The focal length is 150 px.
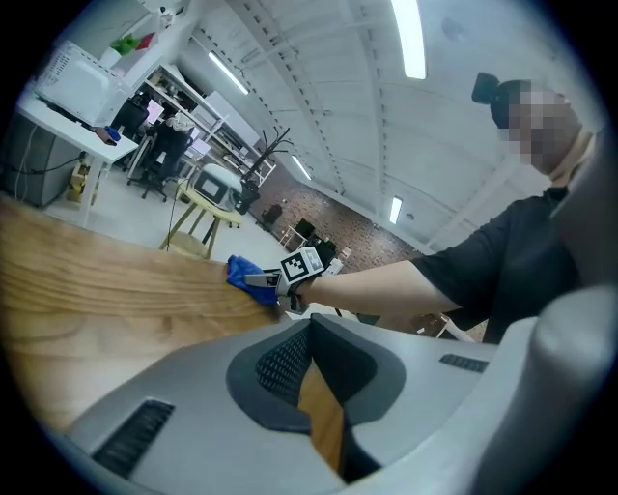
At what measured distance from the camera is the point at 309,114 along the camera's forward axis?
2377 millimetres

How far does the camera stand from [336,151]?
3.19 metres

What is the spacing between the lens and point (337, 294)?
296 mm

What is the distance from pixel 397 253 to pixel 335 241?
1918mm

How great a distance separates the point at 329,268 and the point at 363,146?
3229mm

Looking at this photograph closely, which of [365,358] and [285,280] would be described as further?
[285,280]

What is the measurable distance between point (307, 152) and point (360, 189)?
78.59 inches

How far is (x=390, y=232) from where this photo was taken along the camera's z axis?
4.11 meters

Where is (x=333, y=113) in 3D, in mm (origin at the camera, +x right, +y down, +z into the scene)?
(424, -2425, 2108)

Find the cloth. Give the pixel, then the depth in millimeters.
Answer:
(241,271), 380 millimeters

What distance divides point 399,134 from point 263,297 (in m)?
2.69

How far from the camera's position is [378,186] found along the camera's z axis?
9.768ft

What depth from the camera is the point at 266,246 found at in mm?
3774

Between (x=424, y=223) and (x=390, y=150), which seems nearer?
(x=390, y=150)

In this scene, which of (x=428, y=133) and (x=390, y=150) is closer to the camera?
(x=428, y=133)

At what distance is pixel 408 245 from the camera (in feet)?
12.75

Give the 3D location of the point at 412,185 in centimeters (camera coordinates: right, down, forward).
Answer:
(201.9, -120.7, 241.5)

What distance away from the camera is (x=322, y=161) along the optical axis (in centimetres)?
400.1
